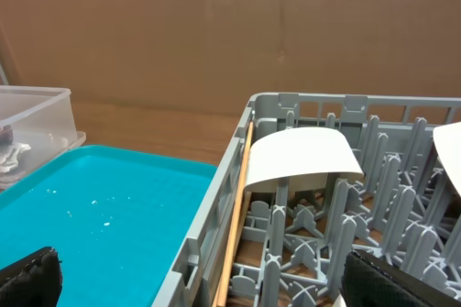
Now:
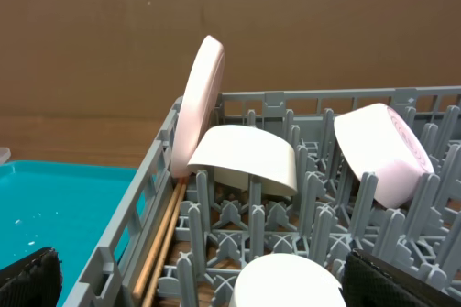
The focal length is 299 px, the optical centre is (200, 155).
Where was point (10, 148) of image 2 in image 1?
[86, 132]
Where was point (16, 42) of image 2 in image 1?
[96, 34]
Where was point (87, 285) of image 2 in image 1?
[180, 274]
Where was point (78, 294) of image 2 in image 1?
[172, 282]
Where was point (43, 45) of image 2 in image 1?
[121, 37]
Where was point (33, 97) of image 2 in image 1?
[106, 86]
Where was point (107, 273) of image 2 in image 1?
[192, 265]
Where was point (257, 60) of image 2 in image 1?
[336, 60]
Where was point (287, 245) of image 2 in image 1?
hidden
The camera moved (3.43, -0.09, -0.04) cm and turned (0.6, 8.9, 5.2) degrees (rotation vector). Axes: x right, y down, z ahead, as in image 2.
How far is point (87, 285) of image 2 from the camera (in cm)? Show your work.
Match in image 1: (180, 274)
Lens distortion: small
Corrected for the turn = (180, 274) rotated by (-0.6, -8.9, -5.2) degrees = (144, 284)
Parallax in x = 144 - 87 = 57 px
Pixels from centre = 144 - 200 = -56 px
Depth = (focal length · move right - pixels from centre · move ahead) / parallax = (299 · 3.43 - (-56) · (-0.04)) / 57 = (1025.57 - 2.24) / 57 = 1023.33 / 57 = 18.0 cm
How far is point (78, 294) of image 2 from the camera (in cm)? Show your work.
Match in image 1: (172, 282)
Lens distortion: small
Corrected for the turn = (172, 282) rotated by (-0.6, -8.9, -5.2) degrees = (136, 293)
Parallax in x = 136 - 78 = 58 px
Pixels from centre = 136 - 200 = -64 px
Depth = (focal length · move right - pixels from centre · move ahead) / parallax = (299 · 3.43 - (-64) · (-0.04)) / 58 = (1025.57 - 2.56) / 58 = 1023.01 / 58 = 17.6 cm
